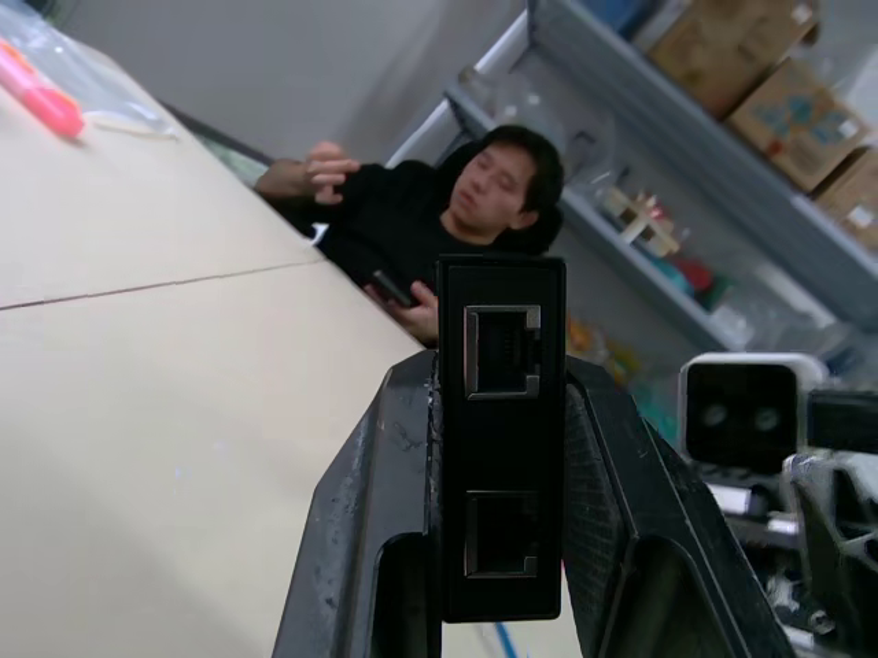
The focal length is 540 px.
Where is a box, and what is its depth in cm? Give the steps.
Pixel: (500, 411)
Endpoints: (502, 258), (502, 620)
Apparent size = 620 − 258 = 362 px
Physical size ≈ 5.5 cm
Depth = focal length × physical size ÷ apparent size = 540 × 5.5 ÷ 362 = 8.2 cm
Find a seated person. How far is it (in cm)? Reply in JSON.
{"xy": [475, 204], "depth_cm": 103.0}
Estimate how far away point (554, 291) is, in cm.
8.4
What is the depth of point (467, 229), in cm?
105.8
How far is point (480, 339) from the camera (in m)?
0.084
